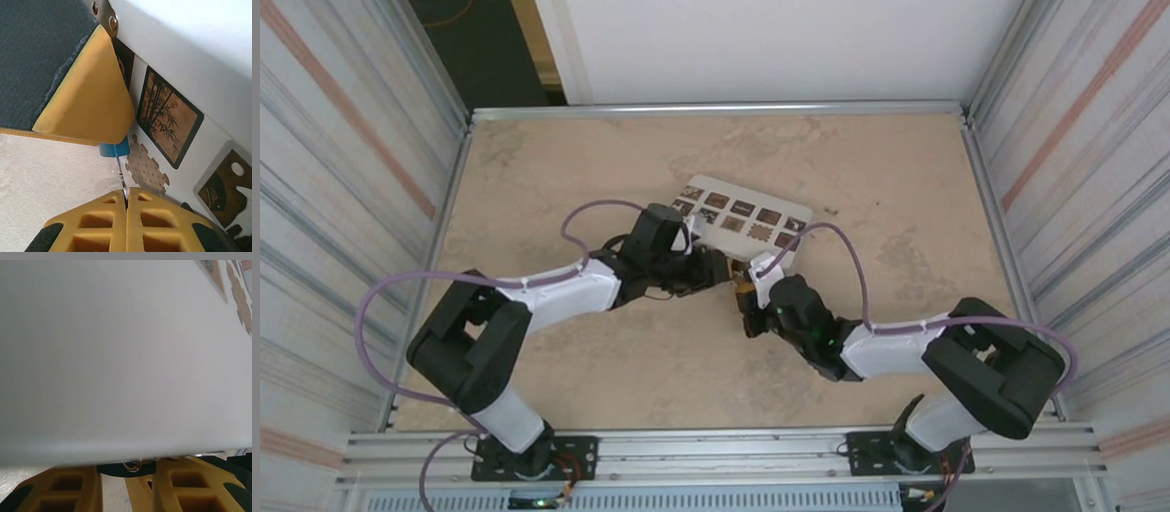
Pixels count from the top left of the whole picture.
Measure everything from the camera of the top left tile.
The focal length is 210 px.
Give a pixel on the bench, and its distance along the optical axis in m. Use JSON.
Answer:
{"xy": [17, 65], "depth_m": 0.052}

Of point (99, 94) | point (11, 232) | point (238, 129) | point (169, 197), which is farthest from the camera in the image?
point (11, 232)

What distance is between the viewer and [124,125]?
0.082 meters

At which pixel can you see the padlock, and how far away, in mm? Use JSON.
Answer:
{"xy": [114, 149], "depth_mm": 87}

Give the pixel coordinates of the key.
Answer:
(120, 177)

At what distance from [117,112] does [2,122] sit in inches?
1.50

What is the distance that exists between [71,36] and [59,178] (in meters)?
0.143

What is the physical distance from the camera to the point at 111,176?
171mm

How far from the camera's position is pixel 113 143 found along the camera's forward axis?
8.0cm

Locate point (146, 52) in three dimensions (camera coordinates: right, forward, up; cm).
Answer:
(0.7, 6.6, 2.4)

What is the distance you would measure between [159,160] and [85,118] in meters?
0.037

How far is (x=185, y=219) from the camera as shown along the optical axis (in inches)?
2.62

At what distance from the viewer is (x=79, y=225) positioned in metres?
0.065

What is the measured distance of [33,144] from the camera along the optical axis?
0.651 feet

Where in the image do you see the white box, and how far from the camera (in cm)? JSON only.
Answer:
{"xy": [211, 63], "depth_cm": 4.4}

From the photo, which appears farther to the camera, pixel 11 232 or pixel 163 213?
pixel 11 232

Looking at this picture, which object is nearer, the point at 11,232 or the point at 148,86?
the point at 148,86

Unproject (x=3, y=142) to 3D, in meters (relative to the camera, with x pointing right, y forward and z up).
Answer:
(-0.121, 0.203, -0.016)

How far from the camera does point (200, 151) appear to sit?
58 millimetres

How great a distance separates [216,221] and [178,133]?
0.029 meters

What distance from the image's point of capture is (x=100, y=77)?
6.4cm
